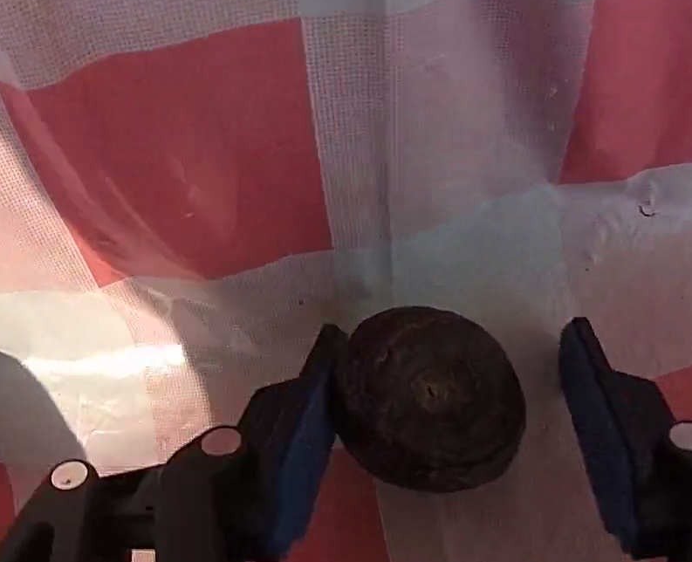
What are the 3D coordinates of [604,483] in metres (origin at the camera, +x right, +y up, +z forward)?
(0.041, -0.035, 0.078)

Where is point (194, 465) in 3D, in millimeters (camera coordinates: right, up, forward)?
(-24, -29, 78)

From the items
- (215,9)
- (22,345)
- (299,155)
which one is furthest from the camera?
(22,345)

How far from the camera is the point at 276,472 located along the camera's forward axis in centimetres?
8.0

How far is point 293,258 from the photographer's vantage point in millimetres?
112

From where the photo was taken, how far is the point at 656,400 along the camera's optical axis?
81 mm

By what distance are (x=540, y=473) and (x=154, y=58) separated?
0.110 m

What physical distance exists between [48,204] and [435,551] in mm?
104

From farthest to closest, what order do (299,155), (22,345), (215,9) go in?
1. (22,345)
2. (299,155)
3. (215,9)

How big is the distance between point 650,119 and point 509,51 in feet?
0.138

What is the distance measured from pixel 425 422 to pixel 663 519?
0.157 ft

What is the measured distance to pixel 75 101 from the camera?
73 millimetres

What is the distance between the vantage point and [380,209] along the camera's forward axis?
106 mm

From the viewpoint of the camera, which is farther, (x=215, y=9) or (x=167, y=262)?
(x=167, y=262)

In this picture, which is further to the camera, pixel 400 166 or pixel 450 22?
pixel 400 166

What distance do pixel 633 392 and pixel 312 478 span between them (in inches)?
2.30

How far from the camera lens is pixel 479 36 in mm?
77

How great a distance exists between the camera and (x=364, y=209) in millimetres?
104

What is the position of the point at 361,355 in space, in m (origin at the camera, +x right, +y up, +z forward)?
(0.003, -0.015, 0.105)

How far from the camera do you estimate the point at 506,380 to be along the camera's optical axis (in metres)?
0.103

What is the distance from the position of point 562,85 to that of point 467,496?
8.8 centimetres

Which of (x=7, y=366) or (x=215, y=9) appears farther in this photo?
(x=7, y=366)

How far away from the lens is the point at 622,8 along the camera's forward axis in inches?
2.95
